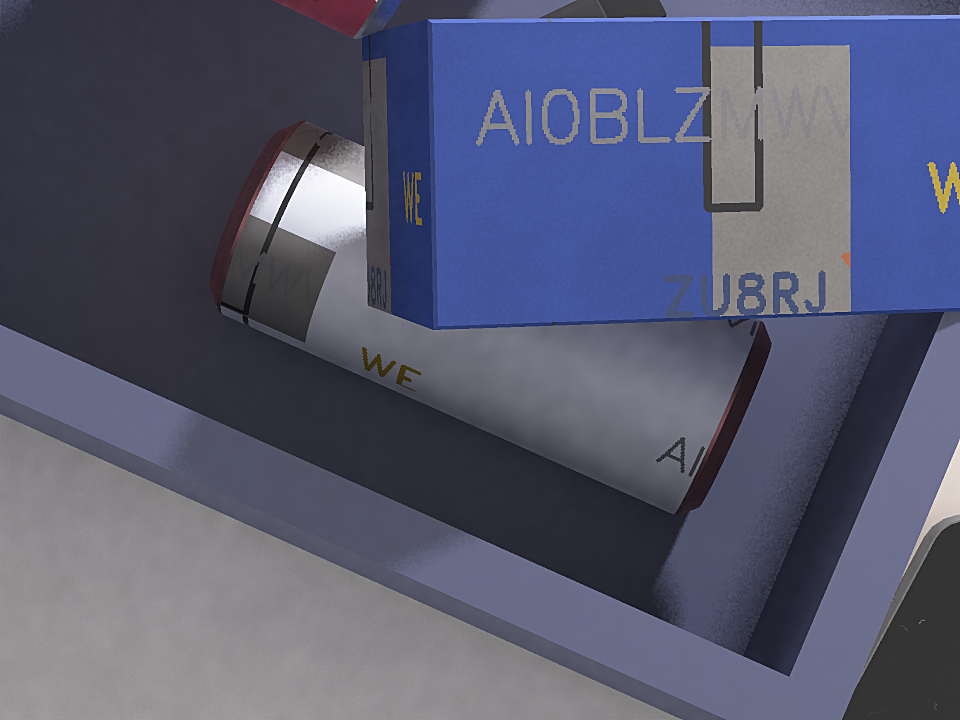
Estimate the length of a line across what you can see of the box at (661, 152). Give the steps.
Real span ≈ 6.3 cm
Edges: (660, 17), (663, 321)
Apparent span = √((663 − 660)² + (321 − 17)²) = 304 px
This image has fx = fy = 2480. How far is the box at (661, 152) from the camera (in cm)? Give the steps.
Depth = focal length × real span ÷ apparent span = 2480 × 6.3 ÷ 304 = 51.4 cm
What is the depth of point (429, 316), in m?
0.512
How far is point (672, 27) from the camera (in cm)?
51.3
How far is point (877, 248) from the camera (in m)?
0.527
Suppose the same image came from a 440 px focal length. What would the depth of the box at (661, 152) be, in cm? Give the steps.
Depth = focal length × real span ÷ apparent span = 440 × 6.3 ÷ 304 = 9.1 cm
